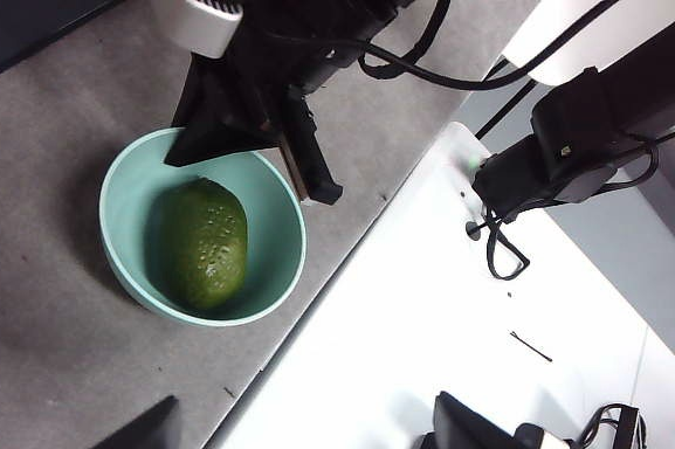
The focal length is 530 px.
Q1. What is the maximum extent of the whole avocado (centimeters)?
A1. 7.8

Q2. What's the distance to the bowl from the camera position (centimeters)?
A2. 31.9

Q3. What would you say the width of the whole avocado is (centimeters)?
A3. 4.6

